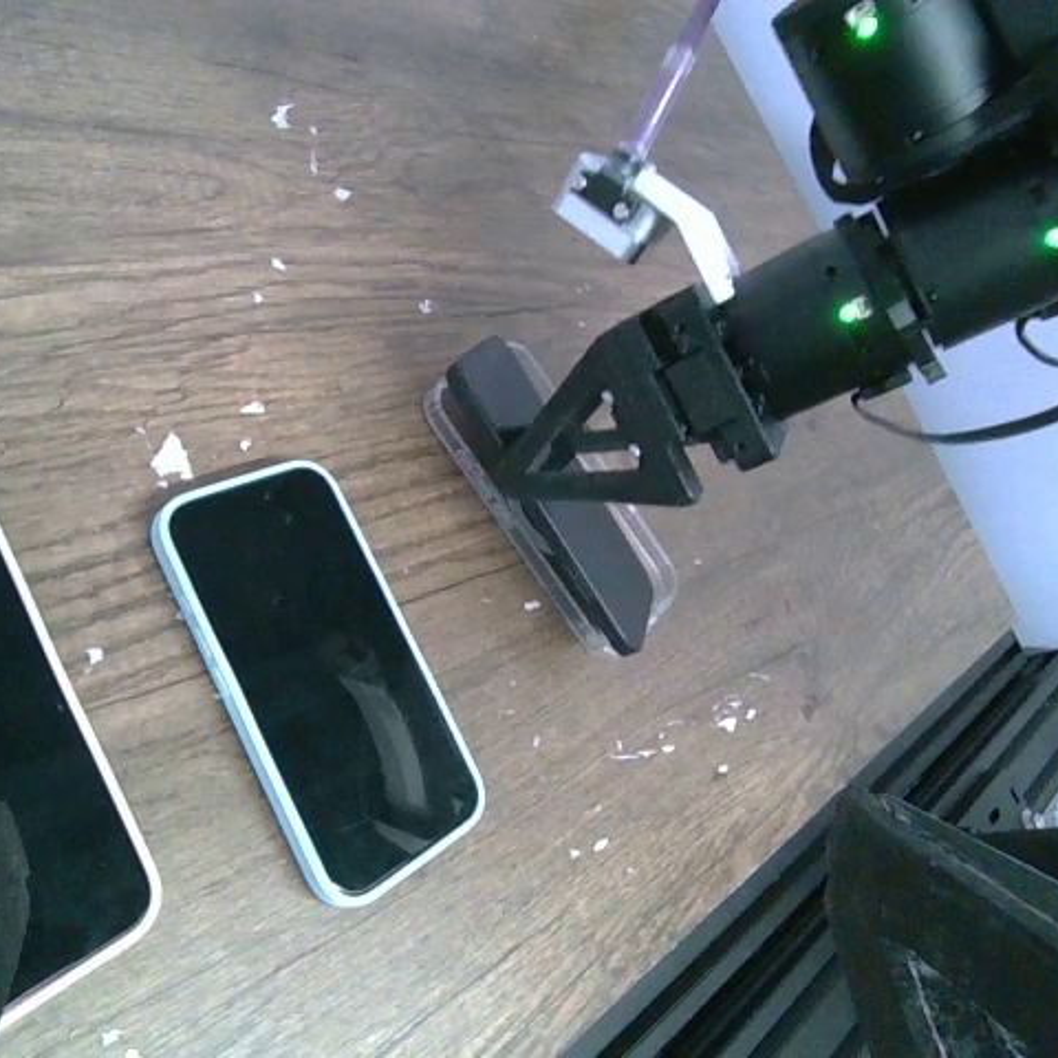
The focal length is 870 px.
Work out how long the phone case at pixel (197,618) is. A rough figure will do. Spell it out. fifteen centimetres
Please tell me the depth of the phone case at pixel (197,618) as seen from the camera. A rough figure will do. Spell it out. twenty-nine centimetres
